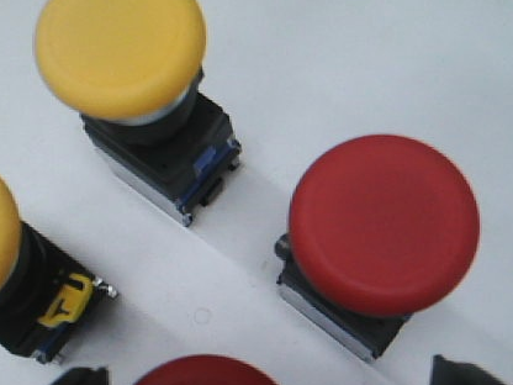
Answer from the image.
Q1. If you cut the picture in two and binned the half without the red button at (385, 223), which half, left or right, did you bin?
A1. left

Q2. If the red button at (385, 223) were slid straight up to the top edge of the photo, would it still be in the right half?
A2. yes

